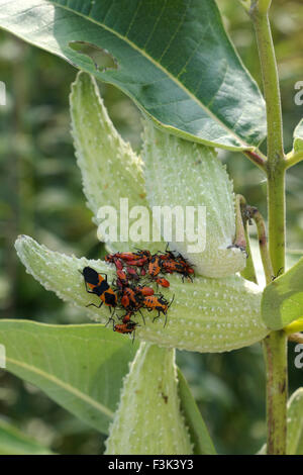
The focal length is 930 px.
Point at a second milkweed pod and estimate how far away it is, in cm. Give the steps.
Pixel: (193, 189)
Edges: (148, 122), (229, 274)
Apparent size = sqrt((229 - 148)^2 + (274 - 122)^2) = 172 px
Physical size ≈ 5.3 cm
Depth = focal length * physical size / apparent size = 930 * 5.3 / 172 = 28.7 cm
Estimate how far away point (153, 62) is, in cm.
31.6
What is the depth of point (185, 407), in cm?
32.3
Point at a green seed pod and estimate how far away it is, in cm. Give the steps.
Pixel: (185, 316)
Edges: (21, 260), (268, 330)
Apparent size = sqrt((268 - 21)^2 + (330 - 260)^2) = 257 px
Physical size ≈ 7.7 cm
Depth = focal length * physical size / apparent size = 930 * 7.7 / 257 = 27.9 cm
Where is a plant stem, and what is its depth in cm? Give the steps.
Pixel: (275, 226)
Edges: (267, 0), (279, 453)
Apparent size = sqrt((279 - 267)^2 + (453 - 0)^2) = 453 px
Physical size ≈ 14.6 cm
Depth = focal length * physical size / apparent size = 930 * 14.6 / 453 = 30.0 cm
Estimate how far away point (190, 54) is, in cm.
31.8
